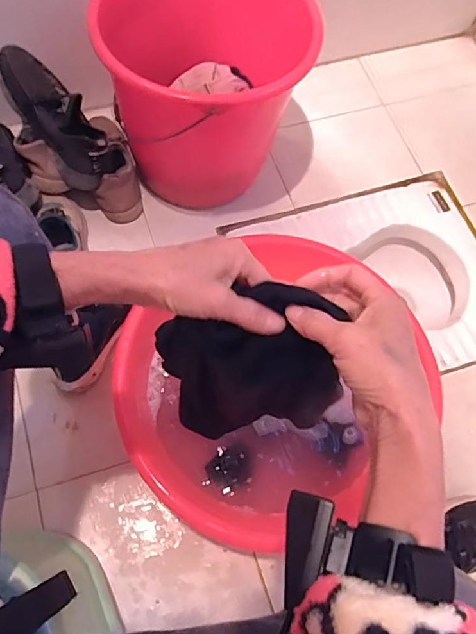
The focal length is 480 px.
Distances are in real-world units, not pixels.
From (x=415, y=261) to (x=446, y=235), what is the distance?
13.5 centimetres

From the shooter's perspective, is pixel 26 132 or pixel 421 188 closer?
pixel 26 132

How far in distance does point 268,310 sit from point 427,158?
0.948 m

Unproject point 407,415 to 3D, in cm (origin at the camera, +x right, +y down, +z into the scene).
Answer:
(9.8, 5.8, 28.5)

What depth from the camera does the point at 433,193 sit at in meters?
1.116

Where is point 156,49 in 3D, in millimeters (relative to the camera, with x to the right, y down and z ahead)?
(-170, -542, 993)

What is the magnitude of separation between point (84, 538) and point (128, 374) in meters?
0.279

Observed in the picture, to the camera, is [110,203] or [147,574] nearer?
[147,574]

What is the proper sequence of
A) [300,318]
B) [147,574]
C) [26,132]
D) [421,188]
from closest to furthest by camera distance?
[300,318] → [147,574] → [26,132] → [421,188]

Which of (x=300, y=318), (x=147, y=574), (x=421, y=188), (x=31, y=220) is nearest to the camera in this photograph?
(x=300, y=318)

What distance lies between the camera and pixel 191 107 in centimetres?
69.8

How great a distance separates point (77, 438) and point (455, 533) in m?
0.599

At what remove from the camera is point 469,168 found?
114.4cm

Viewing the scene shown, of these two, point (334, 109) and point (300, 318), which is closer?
point (300, 318)

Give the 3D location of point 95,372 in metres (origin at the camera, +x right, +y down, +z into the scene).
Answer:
(-0.246, 0.097, 0.801)

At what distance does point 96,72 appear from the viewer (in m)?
1.015

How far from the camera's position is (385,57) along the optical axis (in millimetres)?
1229

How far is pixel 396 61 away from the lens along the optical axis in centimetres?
122.6

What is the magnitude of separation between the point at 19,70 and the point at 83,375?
0.574 metres

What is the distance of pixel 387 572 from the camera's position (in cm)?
24.7

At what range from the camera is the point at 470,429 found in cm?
87.8

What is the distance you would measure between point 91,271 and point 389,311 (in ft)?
0.652

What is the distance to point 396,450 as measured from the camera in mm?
284
